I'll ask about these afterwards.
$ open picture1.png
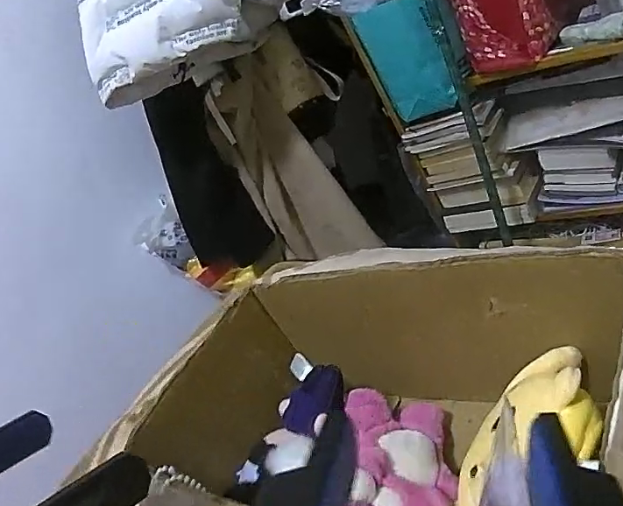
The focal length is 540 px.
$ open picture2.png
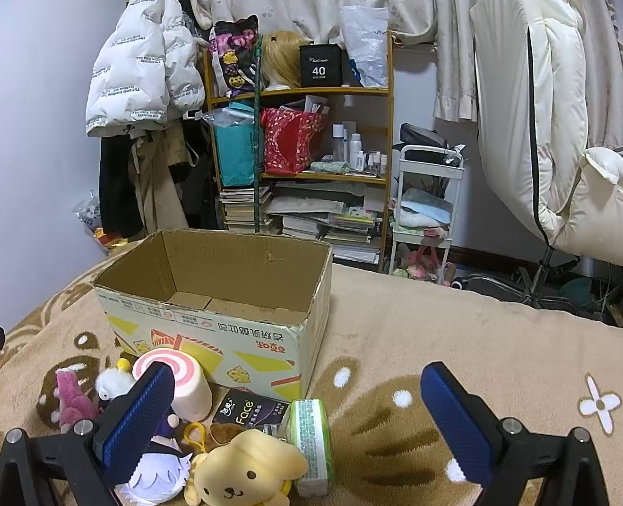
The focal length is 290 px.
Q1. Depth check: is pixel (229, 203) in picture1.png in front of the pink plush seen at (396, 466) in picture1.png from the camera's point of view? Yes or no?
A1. no

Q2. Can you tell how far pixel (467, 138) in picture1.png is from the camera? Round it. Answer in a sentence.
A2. I'd estimate 0.99 m.

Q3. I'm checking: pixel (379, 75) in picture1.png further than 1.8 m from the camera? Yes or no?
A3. no

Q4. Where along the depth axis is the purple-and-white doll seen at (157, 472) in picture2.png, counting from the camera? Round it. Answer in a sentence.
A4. The purple-and-white doll seen at (157, 472) in picture2.png sits about 0.15 m away.

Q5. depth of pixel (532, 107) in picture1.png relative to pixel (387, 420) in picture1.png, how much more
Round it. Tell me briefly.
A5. Close to 0.68 m.

